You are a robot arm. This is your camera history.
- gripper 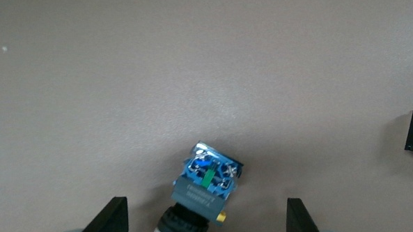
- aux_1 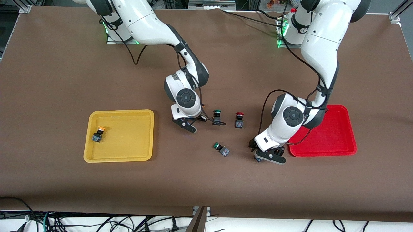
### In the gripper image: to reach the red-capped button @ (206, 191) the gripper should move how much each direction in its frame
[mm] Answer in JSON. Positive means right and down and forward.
{"right_mm": -1, "down_mm": -6, "forward_mm": 4}

